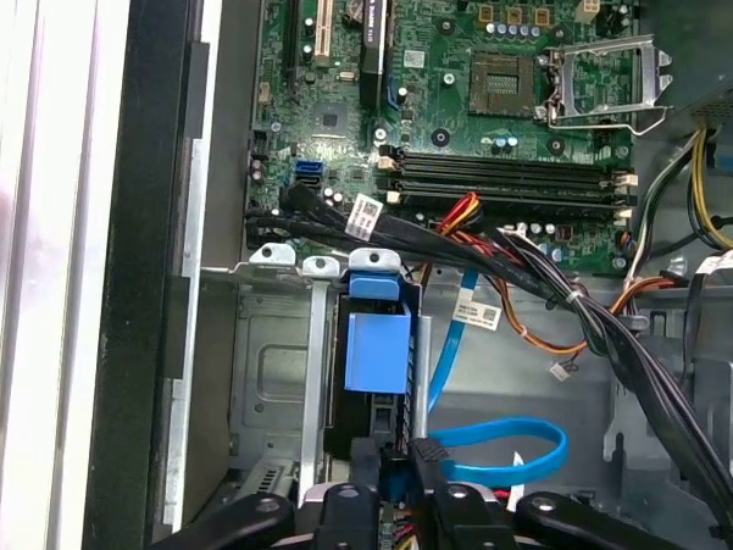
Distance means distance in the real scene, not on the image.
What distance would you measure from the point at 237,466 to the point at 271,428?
32mm

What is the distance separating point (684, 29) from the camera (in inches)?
10.97

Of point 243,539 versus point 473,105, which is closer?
point 243,539

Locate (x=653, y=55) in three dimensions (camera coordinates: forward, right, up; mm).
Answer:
(291, 173, 133)

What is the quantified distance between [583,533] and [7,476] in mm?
358

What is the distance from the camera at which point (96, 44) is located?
326 mm

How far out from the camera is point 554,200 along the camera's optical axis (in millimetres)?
298

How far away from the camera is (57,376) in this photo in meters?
0.314

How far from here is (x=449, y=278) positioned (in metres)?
0.315

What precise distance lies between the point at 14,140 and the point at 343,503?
34.6cm

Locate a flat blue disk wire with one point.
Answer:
(511, 426)

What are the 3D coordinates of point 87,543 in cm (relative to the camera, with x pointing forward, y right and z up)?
(14.0, -8.2, -7.9)

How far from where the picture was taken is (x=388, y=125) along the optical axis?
309mm

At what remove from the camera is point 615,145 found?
0.312 meters

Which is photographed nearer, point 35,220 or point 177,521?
point 177,521

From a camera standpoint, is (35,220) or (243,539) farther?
(35,220)

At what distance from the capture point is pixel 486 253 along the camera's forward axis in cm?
25.6

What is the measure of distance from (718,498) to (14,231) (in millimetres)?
412
